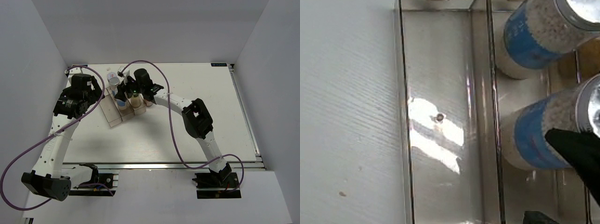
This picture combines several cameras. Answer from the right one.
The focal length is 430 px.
Would you say the spot at pixel x=391, y=126 or the spot at pixel x=563, y=39 is farther from the camera?
(a) the spot at pixel x=563, y=39
(b) the spot at pixel x=391, y=126
b
Would you say the spot at pixel x=577, y=110 or the spot at pixel x=342, y=59 is farther from the camera?
(a) the spot at pixel x=577, y=110
(b) the spot at pixel x=342, y=59
b
Would you say the spot at pixel x=584, y=142 or the spot at pixel x=309, y=173 is farther from the camera?
(a) the spot at pixel x=309, y=173
(b) the spot at pixel x=584, y=142
a
Determine the distance from the spot at pixel x=391, y=126 to the spot at pixel x=342, y=59.
(a) 8 cm
(b) 17 cm
a
What distance is the spot at pixel x=592, y=122 from the camera at?
(a) 10 cm
(b) 46 cm
(c) 28 cm
(d) 17 cm
c
